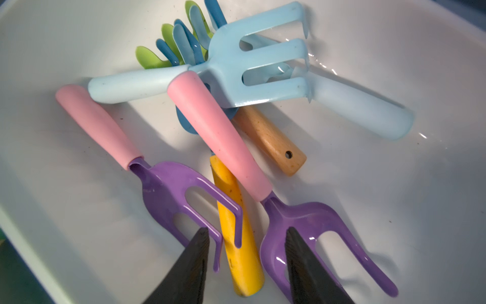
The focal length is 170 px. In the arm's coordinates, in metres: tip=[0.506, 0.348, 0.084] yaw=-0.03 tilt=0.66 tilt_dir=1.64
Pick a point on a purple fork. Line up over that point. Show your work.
Purple fork: at (167, 178)
Where the gripper would land: (246, 225)
Offset right in the image ≈ -0.064 m
Offset up in the image ≈ 0.032 m
Image right, in the arm's axes = (cos(yaw), sin(yaw)) = (cos(-0.03), sin(-0.03)) = (1.000, -0.030)
Image up, in the arm's axes = (-sin(yaw), cos(yaw)) = (0.030, 1.000)
Move = offset right × image right + offset up × image up = -0.064 × (1.000, -0.030) + 0.032 × (0.030, 1.000) = (-0.063, 0.034) m
Goal = tip + move = (0.506, 0.348) + (-0.063, 0.034) = (0.443, 0.382) m
Distance to move = √((-0.063)² + 0.034²) = 0.072 m
Lined up already (within 0.02 m)? 0.072 ≥ 0.02, so no
